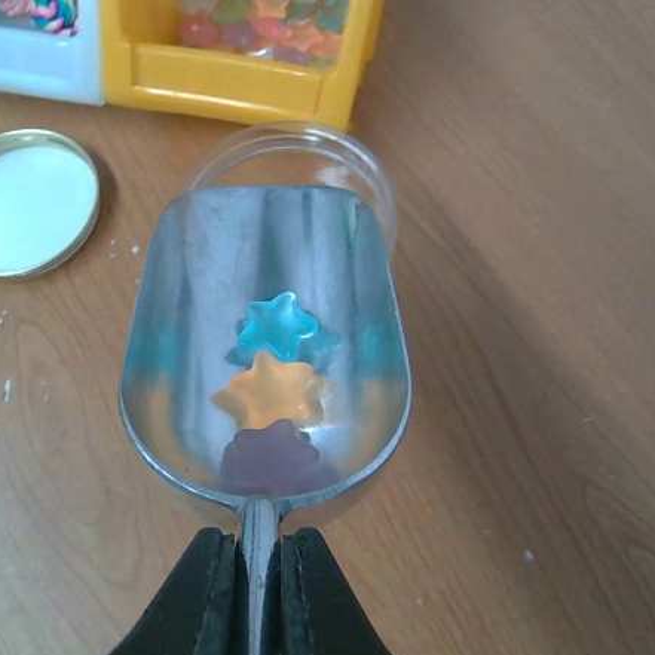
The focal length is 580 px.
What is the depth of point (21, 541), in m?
0.24
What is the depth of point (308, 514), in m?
0.10
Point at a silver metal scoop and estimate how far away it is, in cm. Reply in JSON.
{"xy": [229, 248], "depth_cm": 13.4}
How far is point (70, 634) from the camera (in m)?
0.23
